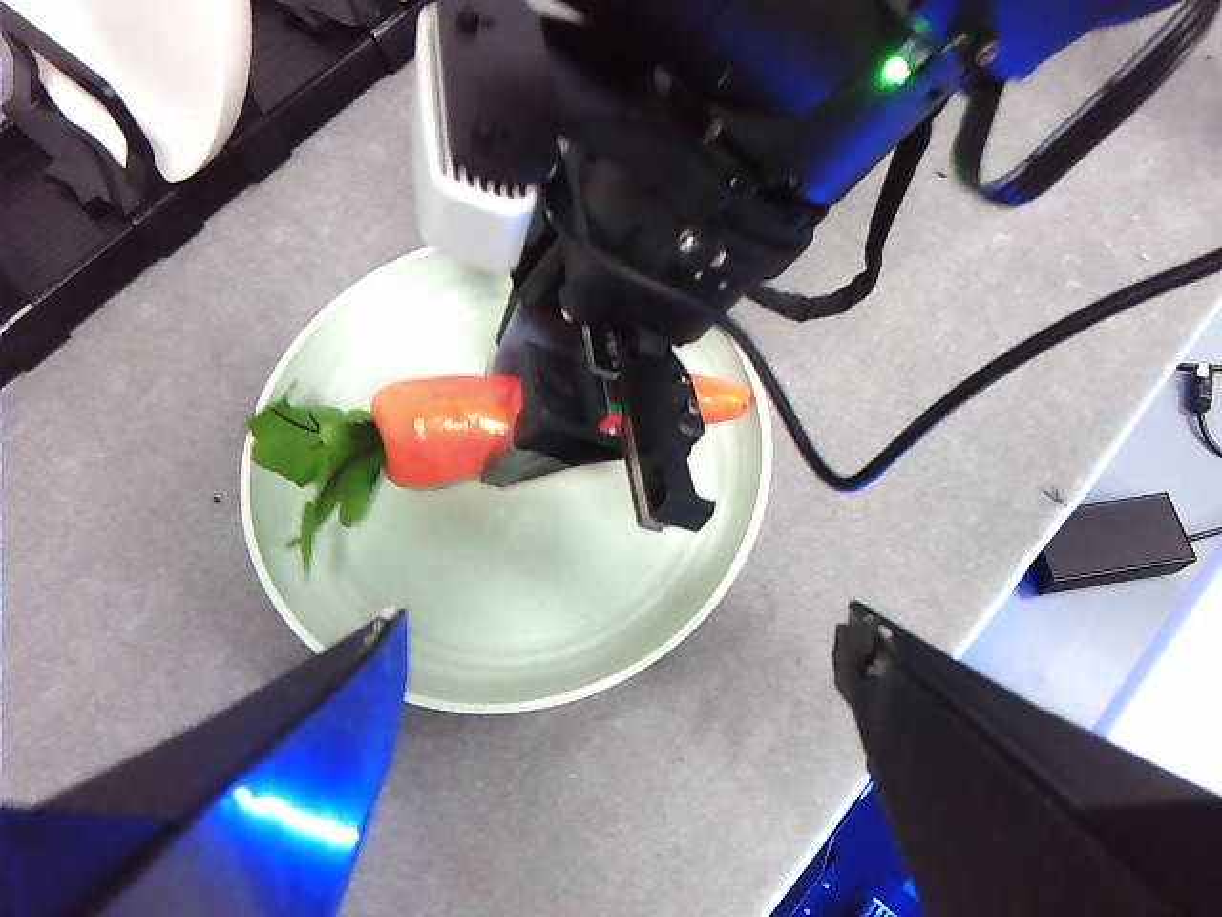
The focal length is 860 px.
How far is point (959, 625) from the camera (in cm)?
31.9
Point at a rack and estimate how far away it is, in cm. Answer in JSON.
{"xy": [115, 213], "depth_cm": 39.9}
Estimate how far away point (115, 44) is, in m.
0.39
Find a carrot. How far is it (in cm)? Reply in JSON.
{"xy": [443, 426], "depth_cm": 29.6}
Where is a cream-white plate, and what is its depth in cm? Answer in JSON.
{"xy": [174, 79], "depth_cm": 38.0}
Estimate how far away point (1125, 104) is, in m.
0.20
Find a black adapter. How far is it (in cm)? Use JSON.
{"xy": [1117, 541], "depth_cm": 109.3}
